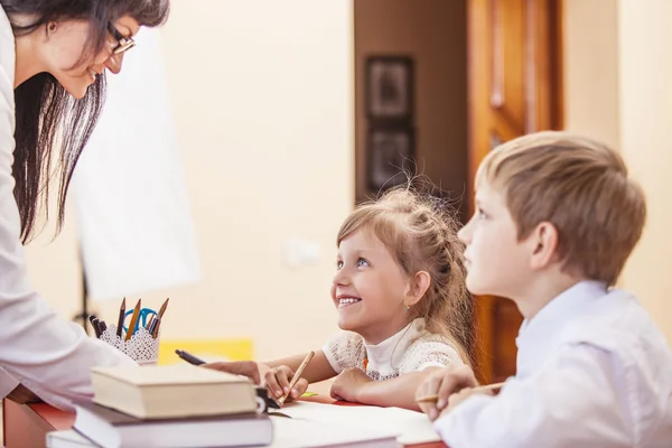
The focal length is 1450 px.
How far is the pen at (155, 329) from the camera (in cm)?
200.6
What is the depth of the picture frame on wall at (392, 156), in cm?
843.8
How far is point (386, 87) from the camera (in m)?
8.489
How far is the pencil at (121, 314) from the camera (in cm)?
201.0
